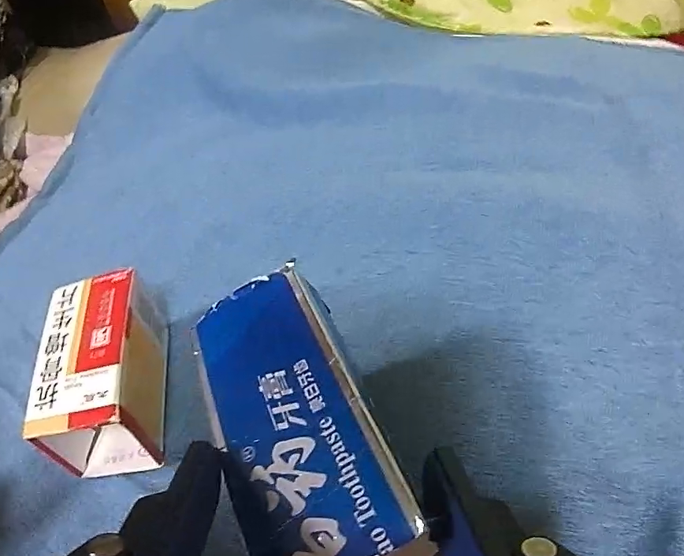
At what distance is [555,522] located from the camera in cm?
12.4

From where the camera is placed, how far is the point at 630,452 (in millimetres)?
132

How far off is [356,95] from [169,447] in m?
0.287

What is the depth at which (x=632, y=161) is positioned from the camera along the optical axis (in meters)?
0.238

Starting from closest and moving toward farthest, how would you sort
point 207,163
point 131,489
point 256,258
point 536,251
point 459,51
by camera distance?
point 131,489 < point 536,251 < point 256,258 < point 207,163 < point 459,51

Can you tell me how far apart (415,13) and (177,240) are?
0.409 meters

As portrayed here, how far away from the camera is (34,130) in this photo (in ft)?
1.839

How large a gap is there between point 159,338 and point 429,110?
9.18 inches

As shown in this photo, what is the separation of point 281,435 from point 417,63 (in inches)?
14.43

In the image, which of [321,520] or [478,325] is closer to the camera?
[321,520]

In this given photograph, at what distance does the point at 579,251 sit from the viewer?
0.658 ft

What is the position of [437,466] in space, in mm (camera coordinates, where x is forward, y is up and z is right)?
(102, -42, 22)

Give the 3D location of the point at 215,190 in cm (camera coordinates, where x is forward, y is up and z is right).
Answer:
(32.1, 6.1, -8.6)

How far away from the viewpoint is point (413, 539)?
8.7 cm

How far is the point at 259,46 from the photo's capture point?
0.417 metres

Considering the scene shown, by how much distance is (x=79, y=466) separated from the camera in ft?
0.602

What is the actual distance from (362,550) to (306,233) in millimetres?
191

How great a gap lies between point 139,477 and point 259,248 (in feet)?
0.440

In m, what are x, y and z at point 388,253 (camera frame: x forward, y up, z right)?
(0.231, 0.012, 0.022)

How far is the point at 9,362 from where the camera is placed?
25.0 centimetres

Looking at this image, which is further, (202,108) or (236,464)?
(202,108)

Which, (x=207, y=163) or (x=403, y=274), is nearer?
(x=403, y=274)

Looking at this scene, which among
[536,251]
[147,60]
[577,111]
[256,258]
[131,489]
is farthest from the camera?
[147,60]
